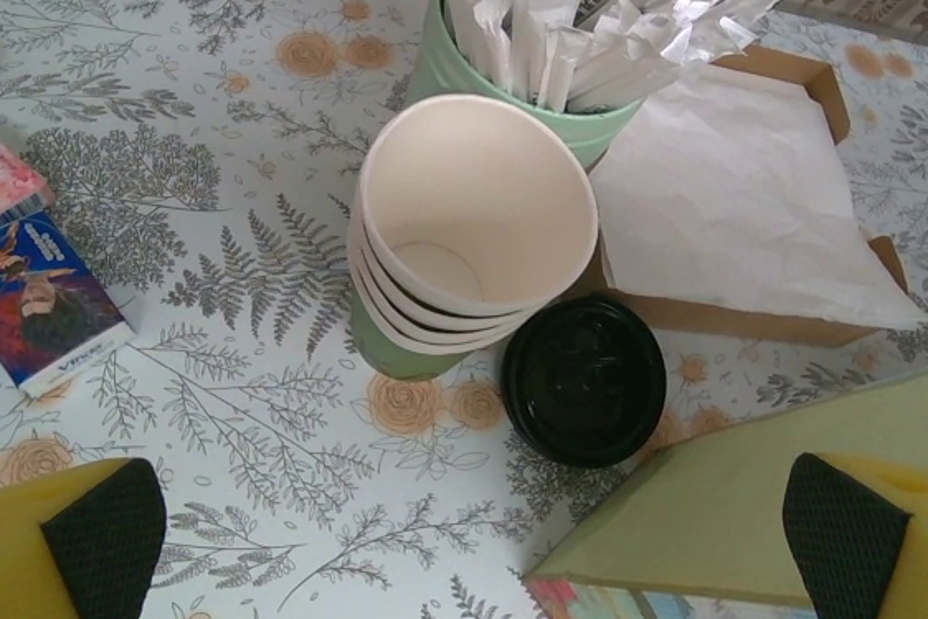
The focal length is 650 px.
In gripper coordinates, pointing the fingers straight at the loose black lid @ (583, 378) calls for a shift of 7 cm to the right and 15 cm down.
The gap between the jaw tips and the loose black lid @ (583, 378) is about 28 cm.
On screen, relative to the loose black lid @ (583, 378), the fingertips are lower.
